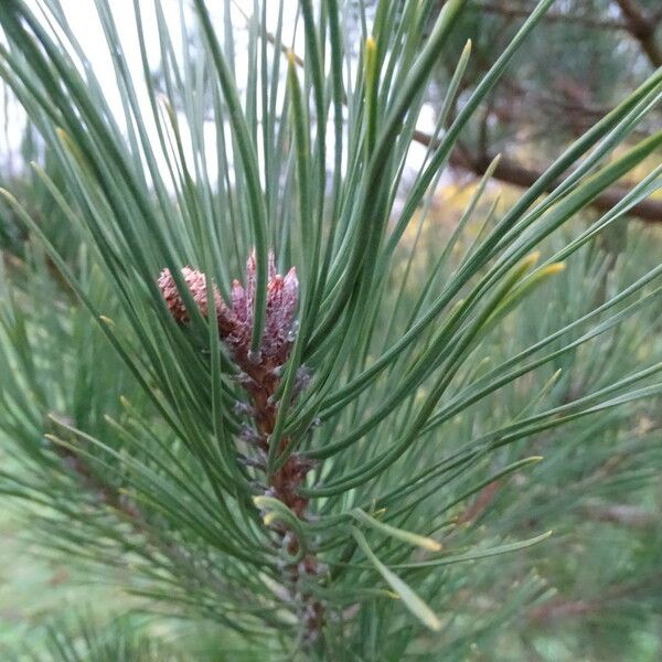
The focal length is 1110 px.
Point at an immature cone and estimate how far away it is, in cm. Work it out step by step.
Location: (195, 294)
Endpoints: (157, 281), (227, 311)
Size in pixels = √((227 - 157)² + (311 - 281)²) = 76 px
Real size ≈ 2.1 cm
Depth = focal length × real size / size in pixels = 1110 × 2.1 / 76 = 30.7 cm
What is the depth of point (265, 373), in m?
0.322
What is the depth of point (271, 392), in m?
0.326
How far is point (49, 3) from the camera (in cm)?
27.7
